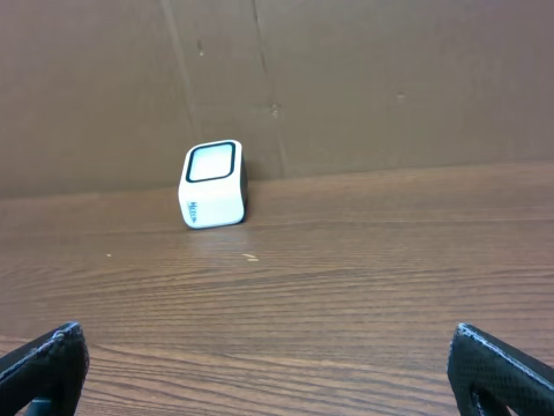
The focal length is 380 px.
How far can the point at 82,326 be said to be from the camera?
0.392 meters

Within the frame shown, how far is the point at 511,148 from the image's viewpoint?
1.825ft

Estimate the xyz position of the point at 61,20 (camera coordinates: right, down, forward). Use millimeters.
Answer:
(-370, -322, 624)

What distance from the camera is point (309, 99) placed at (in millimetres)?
591

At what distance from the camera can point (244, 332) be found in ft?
1.140

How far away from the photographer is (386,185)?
22.20 inches

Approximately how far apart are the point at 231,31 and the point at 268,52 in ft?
0.214

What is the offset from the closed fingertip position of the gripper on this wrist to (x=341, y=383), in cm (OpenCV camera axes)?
(5.2, 9.8, 19.1)

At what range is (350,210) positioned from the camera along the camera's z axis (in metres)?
0.515

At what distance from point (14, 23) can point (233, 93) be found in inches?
16.72

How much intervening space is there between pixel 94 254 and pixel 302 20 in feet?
1.482

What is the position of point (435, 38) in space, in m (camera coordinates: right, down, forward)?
(0.216, -0.231, 0.512)

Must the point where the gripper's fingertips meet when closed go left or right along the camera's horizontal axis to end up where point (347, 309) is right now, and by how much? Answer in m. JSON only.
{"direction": "right", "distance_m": 0.069}

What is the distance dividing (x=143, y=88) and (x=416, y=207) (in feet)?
1.610

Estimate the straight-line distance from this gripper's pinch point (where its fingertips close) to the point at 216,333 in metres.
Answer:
0.277

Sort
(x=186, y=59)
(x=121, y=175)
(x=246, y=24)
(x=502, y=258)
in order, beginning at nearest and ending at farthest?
(x=502, y=258)
(x=246, y=24)
(x=186, y=59)
(x=121, y=175)

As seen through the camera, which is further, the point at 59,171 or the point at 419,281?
the point at 59,171

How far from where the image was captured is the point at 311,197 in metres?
0.572

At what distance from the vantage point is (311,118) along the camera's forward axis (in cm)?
60.5

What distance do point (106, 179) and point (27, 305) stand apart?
1.223ft

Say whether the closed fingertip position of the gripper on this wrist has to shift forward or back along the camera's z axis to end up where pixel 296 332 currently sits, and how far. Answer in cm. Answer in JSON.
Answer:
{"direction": "forward", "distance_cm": 24.3}

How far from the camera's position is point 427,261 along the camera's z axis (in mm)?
394

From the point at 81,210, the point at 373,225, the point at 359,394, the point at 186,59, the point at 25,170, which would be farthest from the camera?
the point at 25,170

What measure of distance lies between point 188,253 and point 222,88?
289mm

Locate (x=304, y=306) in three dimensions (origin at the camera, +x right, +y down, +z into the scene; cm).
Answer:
(2.6, 9.6, 36.6)

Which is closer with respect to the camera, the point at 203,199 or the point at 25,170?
the point at 203,199

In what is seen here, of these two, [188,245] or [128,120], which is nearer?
[188,245]
